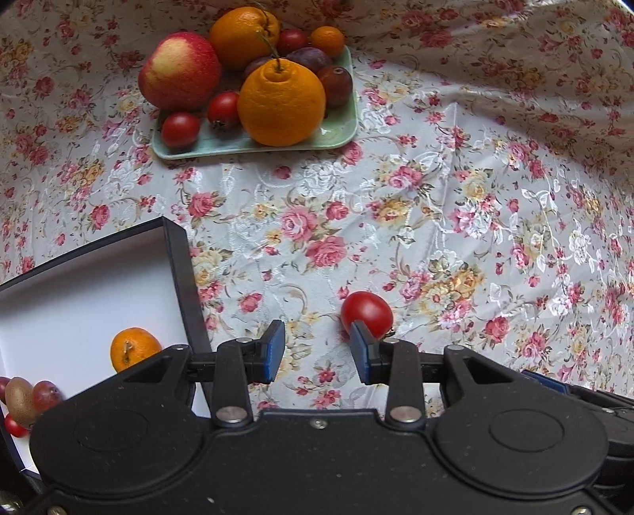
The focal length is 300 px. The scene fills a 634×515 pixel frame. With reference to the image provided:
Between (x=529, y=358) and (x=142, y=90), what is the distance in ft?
1.331

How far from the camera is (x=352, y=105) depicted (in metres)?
0.230

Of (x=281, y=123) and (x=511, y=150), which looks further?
(x=511, y=150)

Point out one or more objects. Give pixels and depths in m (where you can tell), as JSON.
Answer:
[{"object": "green tray", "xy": [337, 135], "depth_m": 0.232}, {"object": "flowered cloth", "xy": [436, 198], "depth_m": 0.224}, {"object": "red tomato", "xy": [367, 313]}, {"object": "white box", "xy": [79, 285], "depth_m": 0.195}]

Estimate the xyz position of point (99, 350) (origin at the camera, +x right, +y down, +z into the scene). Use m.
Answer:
(-0.185, 0.077, 0.188)

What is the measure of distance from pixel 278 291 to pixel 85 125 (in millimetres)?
292

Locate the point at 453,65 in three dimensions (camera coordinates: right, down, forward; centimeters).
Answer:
(13.5, -19.6, 23.2)

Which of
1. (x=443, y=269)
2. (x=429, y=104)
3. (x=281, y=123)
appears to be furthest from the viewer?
(x=429, y=104)

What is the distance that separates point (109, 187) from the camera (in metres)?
0.221

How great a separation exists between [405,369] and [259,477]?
53mm

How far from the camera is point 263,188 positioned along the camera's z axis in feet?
0.732

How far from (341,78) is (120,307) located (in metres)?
0.253

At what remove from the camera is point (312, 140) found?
0.758ft

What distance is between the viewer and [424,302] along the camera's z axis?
21.1 centimetres

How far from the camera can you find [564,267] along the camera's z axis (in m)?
0.219

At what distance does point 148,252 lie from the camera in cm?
20.1

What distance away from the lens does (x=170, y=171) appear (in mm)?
225
